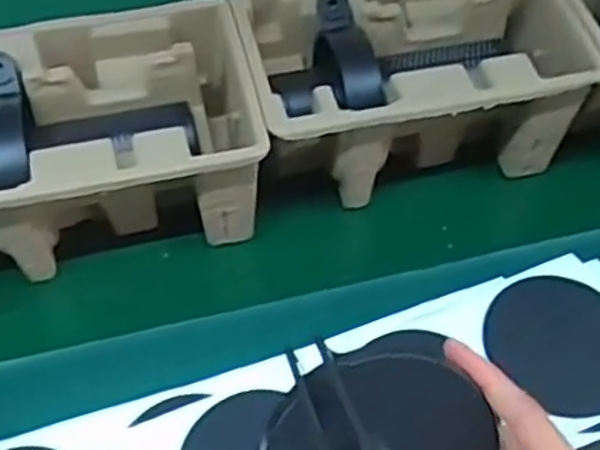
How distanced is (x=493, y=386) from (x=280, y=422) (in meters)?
0.160

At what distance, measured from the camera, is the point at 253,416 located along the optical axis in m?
0.458

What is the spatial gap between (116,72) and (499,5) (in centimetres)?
27.5

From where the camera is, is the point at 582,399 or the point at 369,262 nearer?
the point at 582,399

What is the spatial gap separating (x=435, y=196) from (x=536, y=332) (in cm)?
14.4

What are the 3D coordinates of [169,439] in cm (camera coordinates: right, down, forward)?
(-7.6, 12.4, 45.7)

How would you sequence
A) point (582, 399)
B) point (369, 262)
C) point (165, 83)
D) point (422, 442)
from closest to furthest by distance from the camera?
point (422, 442) → point (582, 399) → point (165, 83) → point (369, 262)

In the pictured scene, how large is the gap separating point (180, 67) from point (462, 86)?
7.21 inches

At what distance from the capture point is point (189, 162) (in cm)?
47.5

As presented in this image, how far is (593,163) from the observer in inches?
24.68

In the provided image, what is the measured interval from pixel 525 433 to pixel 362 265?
0.283 m

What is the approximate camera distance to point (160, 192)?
21.57 inches

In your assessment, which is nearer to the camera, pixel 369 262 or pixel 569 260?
pixel 569 260

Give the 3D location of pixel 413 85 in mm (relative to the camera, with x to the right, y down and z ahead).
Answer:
(71, -88, 506)

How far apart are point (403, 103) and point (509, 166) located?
0.473ft

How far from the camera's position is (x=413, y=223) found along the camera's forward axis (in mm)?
598

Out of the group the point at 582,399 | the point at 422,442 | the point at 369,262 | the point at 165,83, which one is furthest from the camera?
the point at 369,262

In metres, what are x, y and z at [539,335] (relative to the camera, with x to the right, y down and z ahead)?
(0.151, 0.070, 0.503)

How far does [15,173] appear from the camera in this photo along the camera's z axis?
1.559 feet

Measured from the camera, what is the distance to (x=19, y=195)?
46.0cm

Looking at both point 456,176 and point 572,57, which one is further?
point 456,176

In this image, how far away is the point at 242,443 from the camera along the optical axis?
45.0cm

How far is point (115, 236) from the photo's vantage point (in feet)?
1.867
